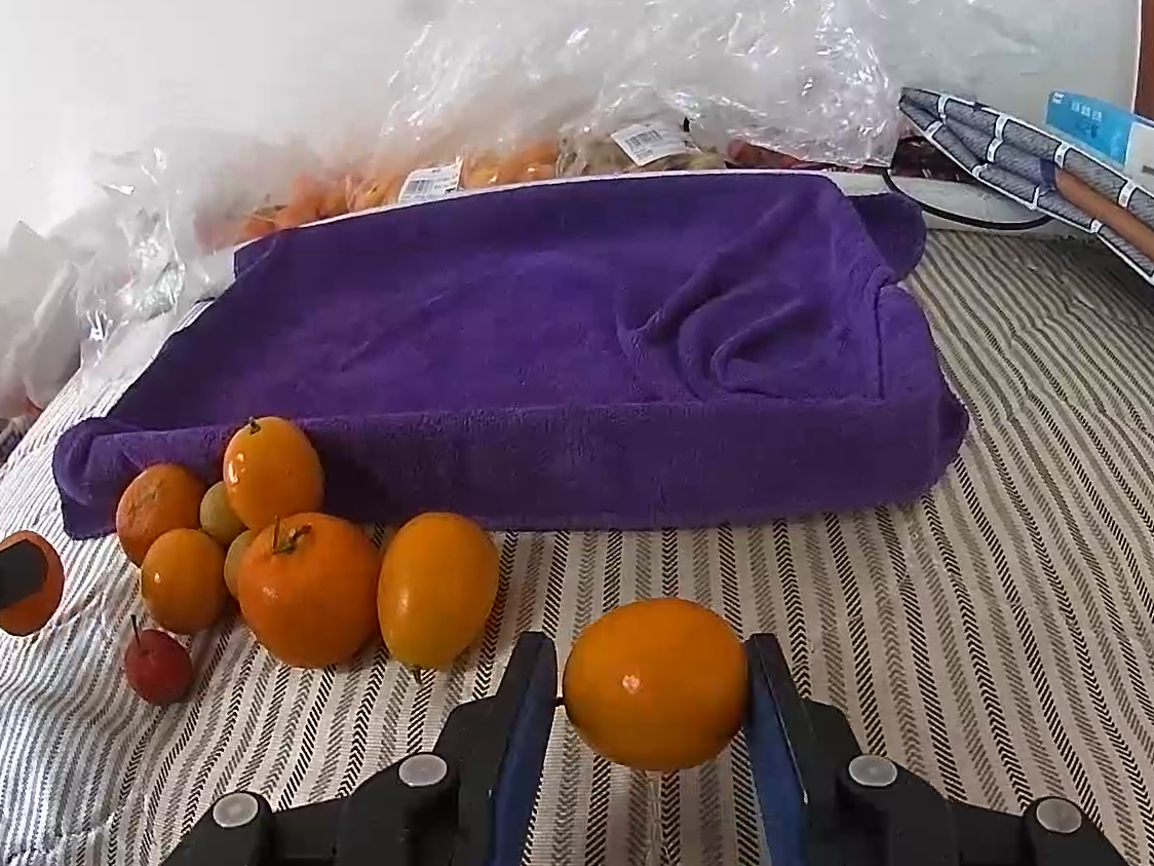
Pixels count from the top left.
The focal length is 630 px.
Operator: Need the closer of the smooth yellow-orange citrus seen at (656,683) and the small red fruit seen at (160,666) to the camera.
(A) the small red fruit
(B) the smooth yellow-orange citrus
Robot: (B)
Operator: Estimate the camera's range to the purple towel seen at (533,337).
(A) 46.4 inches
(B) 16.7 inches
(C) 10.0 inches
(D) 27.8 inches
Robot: (C)
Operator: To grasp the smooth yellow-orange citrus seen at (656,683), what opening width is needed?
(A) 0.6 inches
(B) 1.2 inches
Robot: (B)
